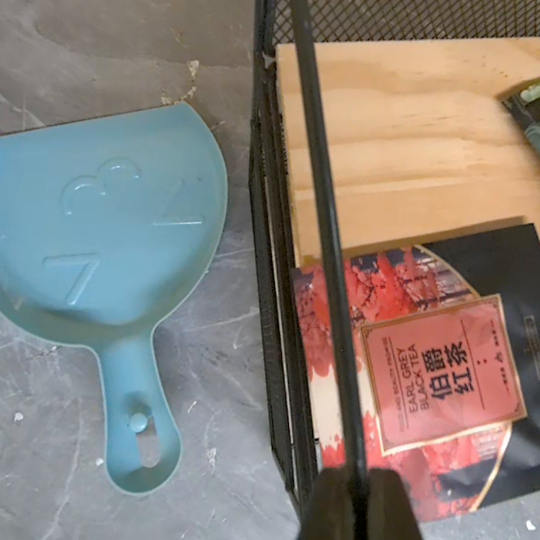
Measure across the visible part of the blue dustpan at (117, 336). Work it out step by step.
True span ≈ 20.6 cm
Edges: (80, 122), (145, 492)
Apparent span = √((145 − 80)² + (492 − 122)²) = 376 px
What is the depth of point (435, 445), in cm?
15.8
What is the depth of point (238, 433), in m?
0.306
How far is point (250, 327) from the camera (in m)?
0.320
